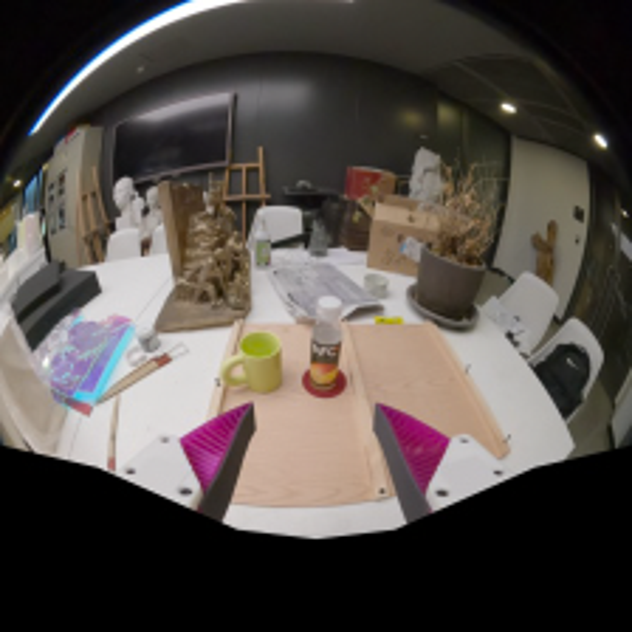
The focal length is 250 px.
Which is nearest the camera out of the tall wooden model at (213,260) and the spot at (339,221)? The nearer one is the tall wooden model at (213,260).
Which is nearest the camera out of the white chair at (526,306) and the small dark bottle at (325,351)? The nearer one is the small dark bottle.
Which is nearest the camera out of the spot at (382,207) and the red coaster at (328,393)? The nearer one is the red coaster at (328,393).
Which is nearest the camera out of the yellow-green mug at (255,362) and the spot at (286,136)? The nearer one is the yellow-green mug at (255,362).
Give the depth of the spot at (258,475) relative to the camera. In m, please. 0.316m.
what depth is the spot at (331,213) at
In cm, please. About 211.5cm from the camera.
